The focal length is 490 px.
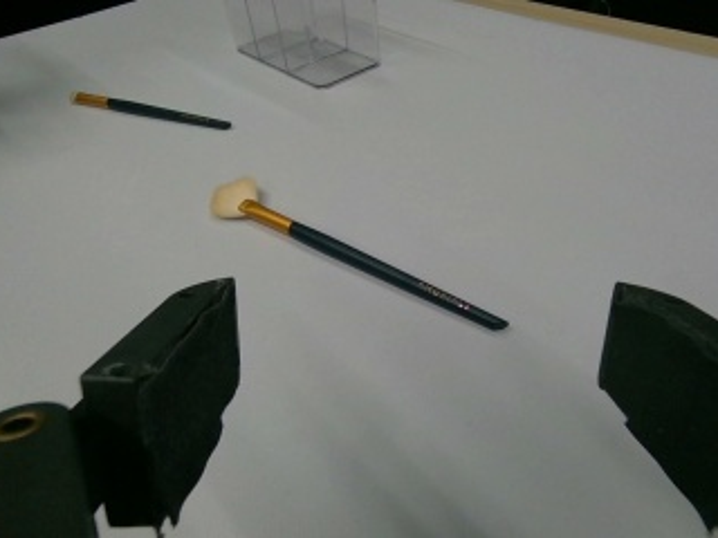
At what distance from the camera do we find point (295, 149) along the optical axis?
0.967 feet

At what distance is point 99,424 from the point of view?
0.063 m

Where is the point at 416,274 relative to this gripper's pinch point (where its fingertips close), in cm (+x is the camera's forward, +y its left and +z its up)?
(9.8, -1.3, 0.4)

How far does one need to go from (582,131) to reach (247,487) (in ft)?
0.832

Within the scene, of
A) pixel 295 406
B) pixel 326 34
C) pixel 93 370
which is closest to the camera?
pixel 93 370

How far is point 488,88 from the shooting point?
12.86 inches

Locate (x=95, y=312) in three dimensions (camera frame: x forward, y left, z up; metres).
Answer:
(0.215, 0.115, -0.019)

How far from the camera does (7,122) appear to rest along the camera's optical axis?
367 millimetres

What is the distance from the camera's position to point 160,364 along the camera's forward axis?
0.215 ft

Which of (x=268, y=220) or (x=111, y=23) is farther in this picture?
(x=111, y=23)

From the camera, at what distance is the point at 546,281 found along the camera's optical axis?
200mm

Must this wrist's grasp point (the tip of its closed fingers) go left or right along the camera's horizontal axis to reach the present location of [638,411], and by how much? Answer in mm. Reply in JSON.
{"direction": "right", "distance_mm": 37}

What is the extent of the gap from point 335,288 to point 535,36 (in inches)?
11.86

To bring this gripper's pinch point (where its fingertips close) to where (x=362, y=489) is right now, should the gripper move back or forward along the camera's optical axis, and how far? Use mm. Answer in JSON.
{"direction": "forward", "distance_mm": 36}

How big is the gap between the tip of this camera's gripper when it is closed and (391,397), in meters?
0.069

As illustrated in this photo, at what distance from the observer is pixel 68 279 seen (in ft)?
0.766

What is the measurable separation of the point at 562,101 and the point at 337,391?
240 millimetres

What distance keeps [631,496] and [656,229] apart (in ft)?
0.412

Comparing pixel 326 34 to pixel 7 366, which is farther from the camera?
pixel 326 34

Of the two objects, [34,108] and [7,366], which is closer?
[7,366]

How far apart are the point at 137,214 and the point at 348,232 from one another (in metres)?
0.118

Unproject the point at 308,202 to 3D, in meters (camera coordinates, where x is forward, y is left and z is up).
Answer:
(0.254, 0.026, 0.034)

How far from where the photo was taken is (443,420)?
0.161m

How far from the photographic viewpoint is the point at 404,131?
11.69 inches

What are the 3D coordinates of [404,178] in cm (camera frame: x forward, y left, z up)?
(26.1, -2.5, 4.9)

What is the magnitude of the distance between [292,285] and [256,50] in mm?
260

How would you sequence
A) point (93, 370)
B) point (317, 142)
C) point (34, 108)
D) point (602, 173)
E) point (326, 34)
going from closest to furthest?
point (93, 370) < point (602, 173) < point (317, 142) < point (326, 34) < point (34, 108)
